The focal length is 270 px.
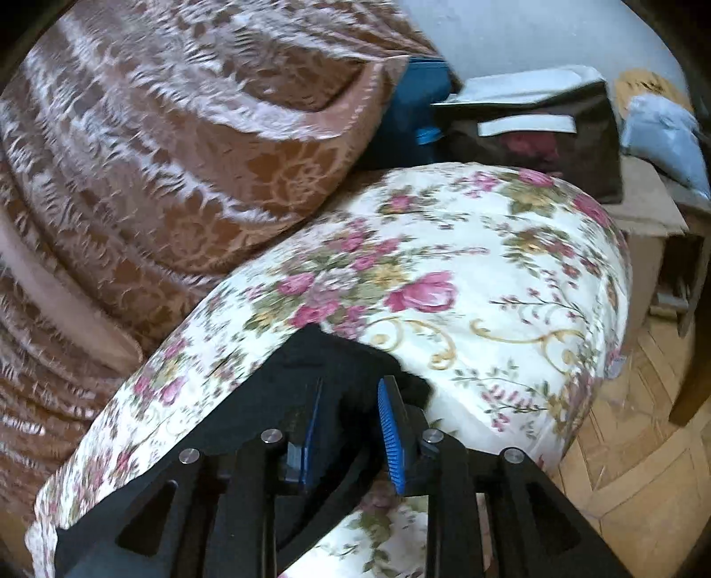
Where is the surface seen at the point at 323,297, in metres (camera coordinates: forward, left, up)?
(0.328, 0.032, 0.014)

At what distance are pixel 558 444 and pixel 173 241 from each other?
2.116 ft

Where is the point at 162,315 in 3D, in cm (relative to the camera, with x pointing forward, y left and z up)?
(50.5, 41.7, -1.4)

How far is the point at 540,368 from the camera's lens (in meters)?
0.144

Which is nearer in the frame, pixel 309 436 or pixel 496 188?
pixel 309 436

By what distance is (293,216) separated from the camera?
51.7cm

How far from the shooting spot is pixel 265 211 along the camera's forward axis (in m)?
0.495

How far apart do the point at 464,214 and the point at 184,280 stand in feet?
1.866

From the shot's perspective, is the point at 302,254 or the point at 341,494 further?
the point at 302,254

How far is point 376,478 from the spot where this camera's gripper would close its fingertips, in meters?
0.061

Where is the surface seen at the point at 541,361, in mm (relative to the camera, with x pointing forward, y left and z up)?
(147, -127, -34)

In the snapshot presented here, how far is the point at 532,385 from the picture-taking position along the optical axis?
0.140 m

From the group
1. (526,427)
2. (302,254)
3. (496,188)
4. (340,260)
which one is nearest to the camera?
(526,427)

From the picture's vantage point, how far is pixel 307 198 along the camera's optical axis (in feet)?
1.615

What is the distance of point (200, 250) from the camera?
1.643 ft

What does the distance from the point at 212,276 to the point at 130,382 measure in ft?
1.024

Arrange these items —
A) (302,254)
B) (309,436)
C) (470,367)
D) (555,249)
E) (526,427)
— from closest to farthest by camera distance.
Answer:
(309,436) < (526,427) < (470,367) < (555,249) < (302,254)

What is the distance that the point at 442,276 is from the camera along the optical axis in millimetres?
241

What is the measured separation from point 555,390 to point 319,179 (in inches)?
18.74

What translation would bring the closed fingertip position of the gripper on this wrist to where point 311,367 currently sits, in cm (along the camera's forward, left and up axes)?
(7.0, 3.0, -0.6)

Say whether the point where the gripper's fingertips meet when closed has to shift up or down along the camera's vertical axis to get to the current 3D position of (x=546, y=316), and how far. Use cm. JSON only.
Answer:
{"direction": "up", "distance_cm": 3.1}

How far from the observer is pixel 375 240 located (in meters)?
0.371

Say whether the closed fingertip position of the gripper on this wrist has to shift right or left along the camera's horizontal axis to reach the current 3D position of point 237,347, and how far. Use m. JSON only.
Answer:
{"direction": "left", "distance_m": 0.149}

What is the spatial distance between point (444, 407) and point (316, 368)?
0.310ft

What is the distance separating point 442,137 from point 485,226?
408 millimetres

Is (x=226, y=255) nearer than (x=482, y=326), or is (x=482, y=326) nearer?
(x=482, y=326)

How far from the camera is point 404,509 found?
11.6cm
